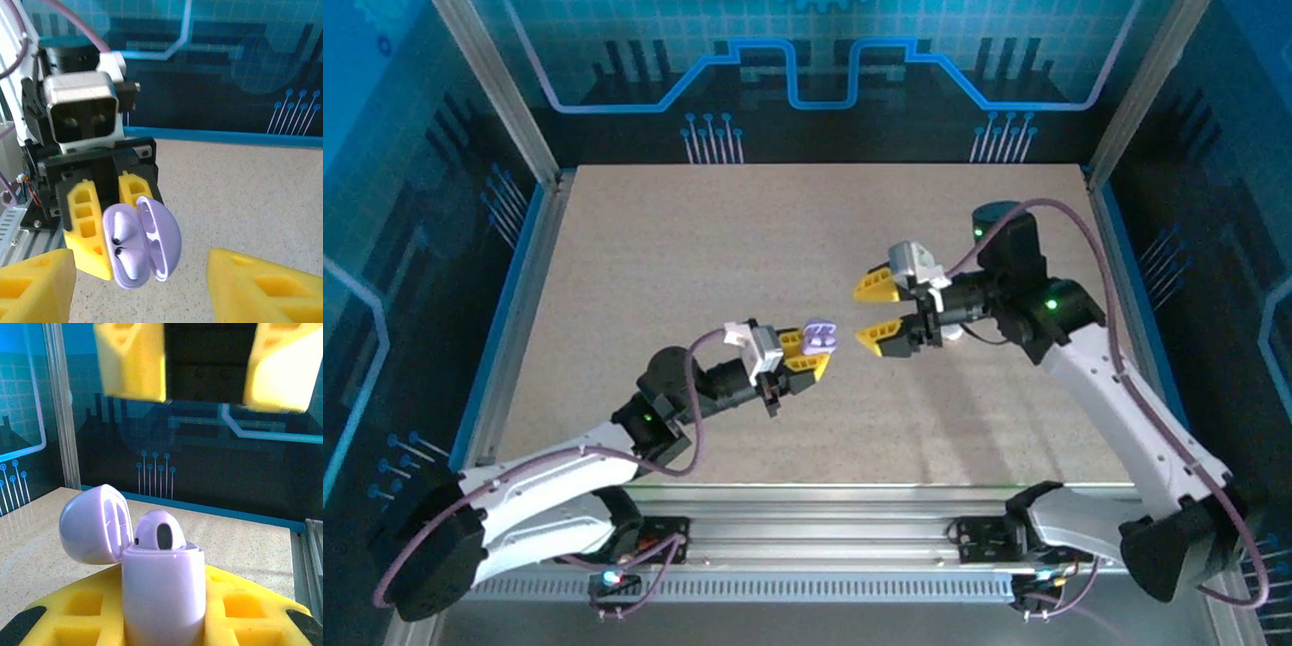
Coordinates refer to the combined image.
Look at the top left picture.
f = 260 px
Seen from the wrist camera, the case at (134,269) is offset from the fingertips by 0.1 inches left.
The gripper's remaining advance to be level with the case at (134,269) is 1.4 inches.
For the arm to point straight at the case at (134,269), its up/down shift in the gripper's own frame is 1.7 inches down.
